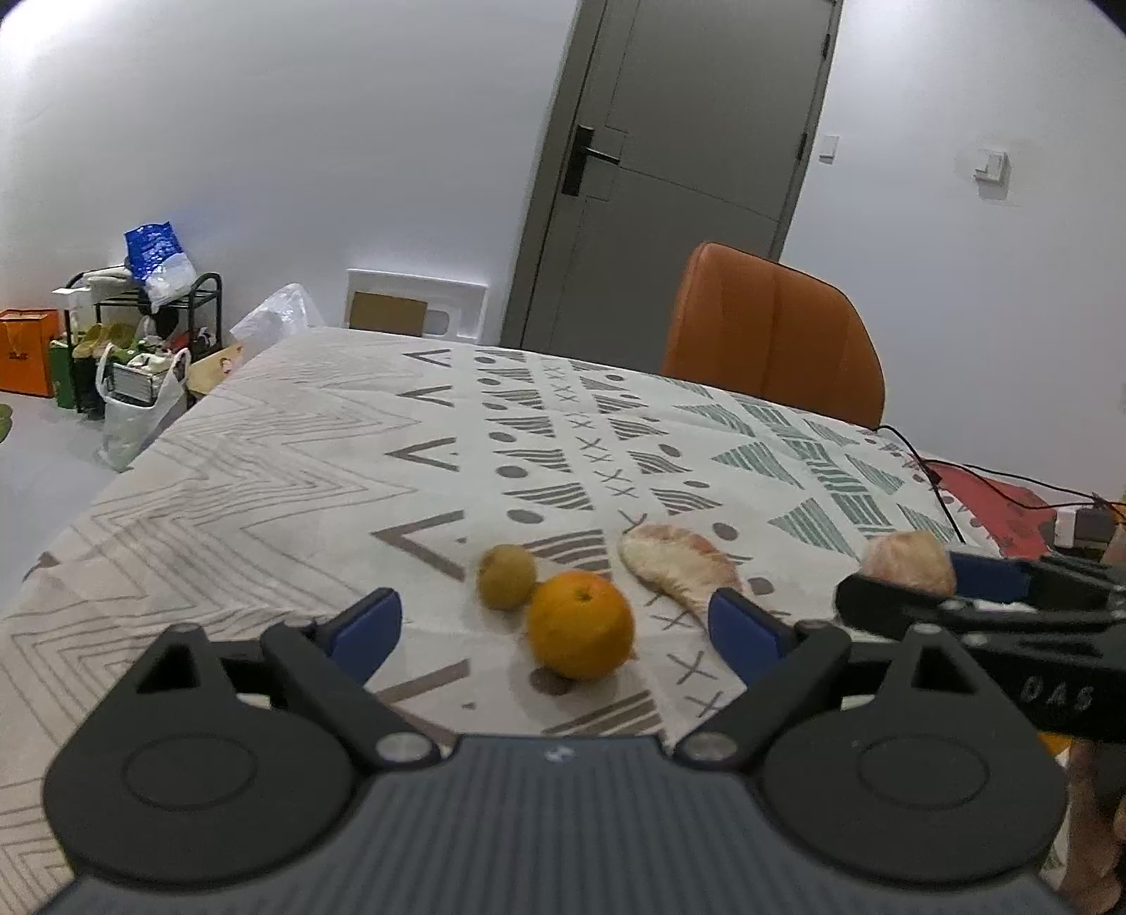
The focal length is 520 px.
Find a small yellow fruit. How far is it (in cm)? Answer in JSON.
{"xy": [506, 576], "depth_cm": 20.7}
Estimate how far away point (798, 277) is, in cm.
81.8
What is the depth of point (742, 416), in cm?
48.7
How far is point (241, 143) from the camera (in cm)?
118.7
